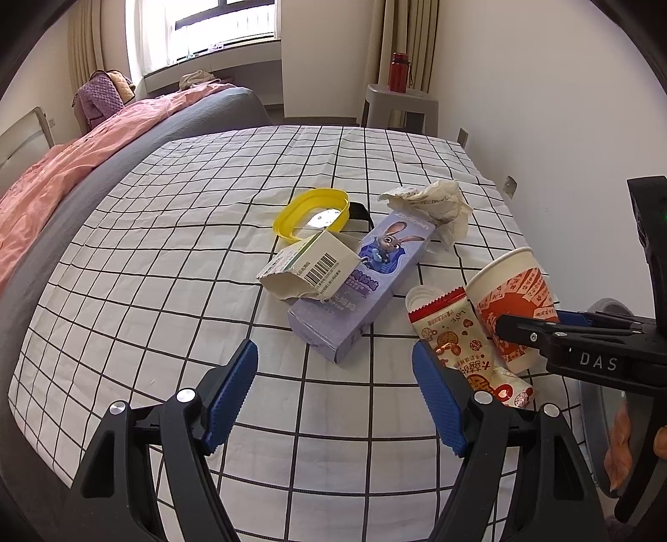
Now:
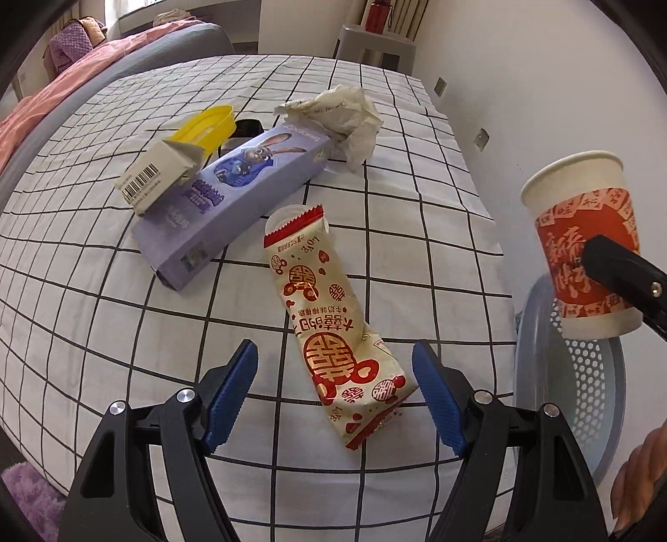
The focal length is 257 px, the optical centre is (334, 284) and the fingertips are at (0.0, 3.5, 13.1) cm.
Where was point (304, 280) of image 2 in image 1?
[449, 341]
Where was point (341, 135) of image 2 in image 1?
[439, 221]
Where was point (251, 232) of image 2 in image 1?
[389, 309]
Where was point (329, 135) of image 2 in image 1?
[433, 222]
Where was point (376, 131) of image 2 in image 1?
[468, 219]
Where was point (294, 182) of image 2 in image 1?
[413, 265]
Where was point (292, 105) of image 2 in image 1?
[403, 196]
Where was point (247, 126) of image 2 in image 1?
[357, 210]
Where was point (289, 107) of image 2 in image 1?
[400, 197]
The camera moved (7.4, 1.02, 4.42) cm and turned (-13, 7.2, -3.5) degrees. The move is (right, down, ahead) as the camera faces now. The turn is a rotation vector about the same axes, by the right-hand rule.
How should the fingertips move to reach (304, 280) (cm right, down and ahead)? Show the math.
Same point in image 1: (449, 341)
Lens distortion: too large to triangulate
Depth by eye ≈ 13.6 cm
Right of the camera = (x - centre x) · depth / focal length = (304 - 334) · 13.6 / 257 = -1.6 cm
Down from the camera = (y - centre y) · depth / focal length = (280 - 284) · 13.6 / 257 = -0.2 cm
Offset = (right, down, depth) - fingertips = (-1.6, -0.2, 13.6) - (0.0, 3.5, 13.1) = (-1.6, -3.7, 0.5) cm
Between the fingers? no
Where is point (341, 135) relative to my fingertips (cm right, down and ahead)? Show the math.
Same point in image 1: (439, 221)
Lens distortion: too large to triangulate
Depth by eye ≈ 17.1 cm
Right of the camera ≈ 0.5 cm
Down from the camera ≈ -11.3 cm
Offset = (right, down, depth) - fingertips = (0.5, -11.3, 17.1) - (0.0, 3.5, 13.1) = (0.5, -14.8, 4.0) cm
Between the fingers? no
